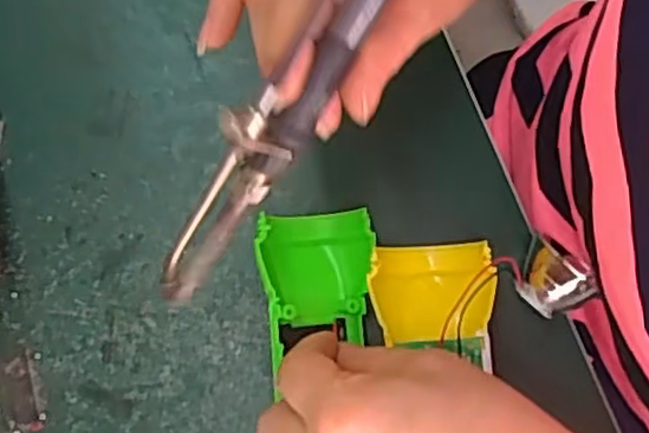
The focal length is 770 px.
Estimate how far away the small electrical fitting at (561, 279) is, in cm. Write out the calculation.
Opposite edges: (530, 247), (597, 296)
Physical size ≈ 3.4 cm
Apparent size = √((597 − 530)² + (296 − 247)²) = 83 px
Distance from the camera = focal length × physical size / apparent size = 770 × 3.4 / 83 = 31.5 cm
